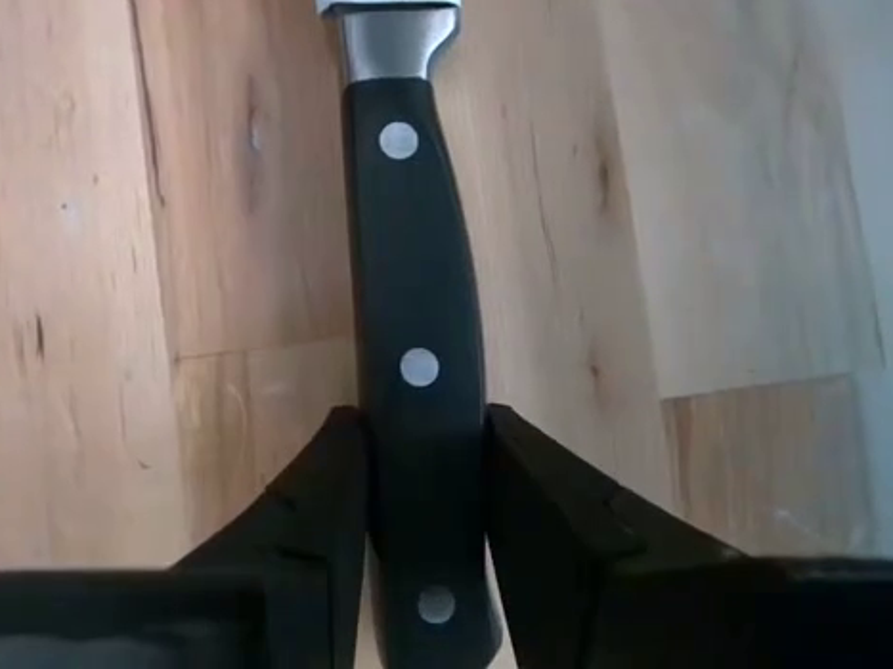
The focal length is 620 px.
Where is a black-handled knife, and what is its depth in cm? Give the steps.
Pixel: (398, 18)
Endpoints: (356, 327), (478, 319)
Apparent span = √((478 − 356)² + (327 − 319)²) = 122 px
Actual span ≈ 1.8 cm
Distance from the camera = focal length × actual span ÷ apparent span = 620 × 1.8 ÷ 122 = 9.1 cm
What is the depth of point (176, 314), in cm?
9.4
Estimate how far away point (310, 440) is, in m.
0.093
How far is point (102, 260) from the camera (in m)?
0.093
